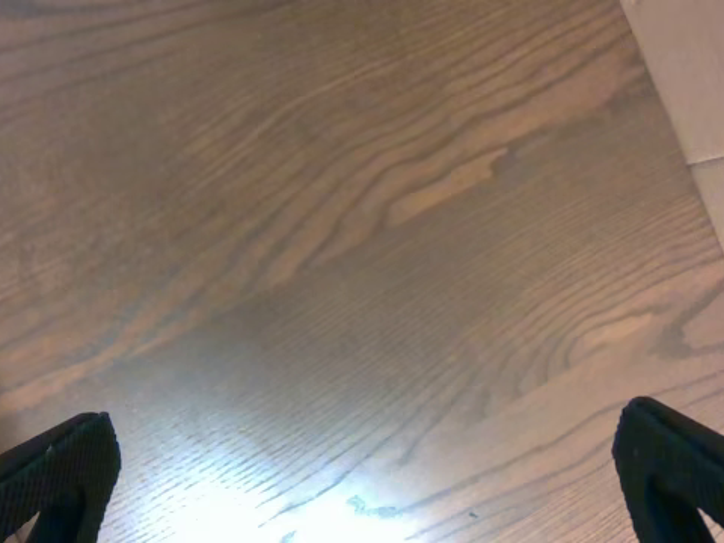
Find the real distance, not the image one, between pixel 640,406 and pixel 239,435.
33.7 centimeters

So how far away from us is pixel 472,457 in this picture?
41.4 centimeters

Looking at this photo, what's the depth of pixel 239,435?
37.6 centimeters

